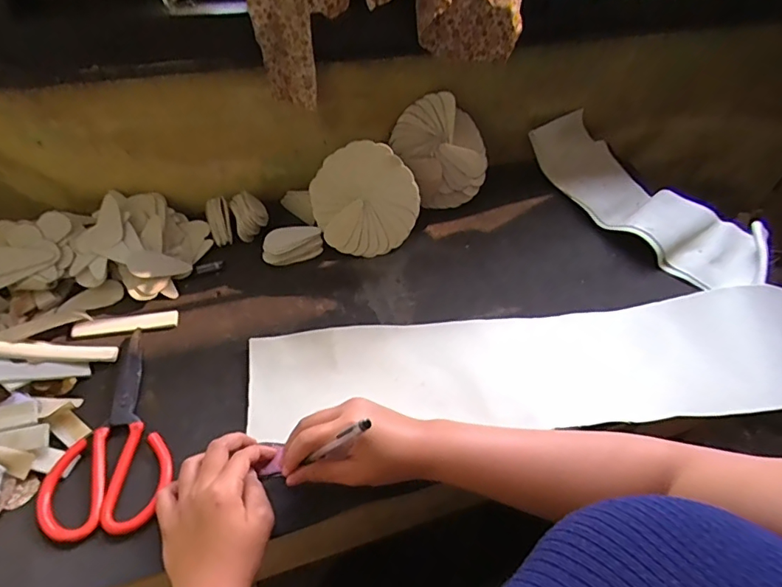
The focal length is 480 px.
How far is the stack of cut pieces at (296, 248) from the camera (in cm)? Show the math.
Edges: (262, 250), (323, 241)
True size across the view ≈ 7.8 cm
Size in pixels = √((323 - 262)² + (250 - 241)²) = 62 px
Distance from the camera = focal length · true size / size in pixels = 480 · 7.8 / 62 = 60.4 cm
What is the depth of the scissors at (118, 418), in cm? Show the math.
Edges: (142, 349), (36, 522)
True size across the view ≈ 18.6 cm
Size in pixels = √((142 - 36)² + (522 - 349)²) = 203 px
Distance from the camera = focal length · true size / size in pixels = 480 · 18.6 / 203 = 44.0 cm
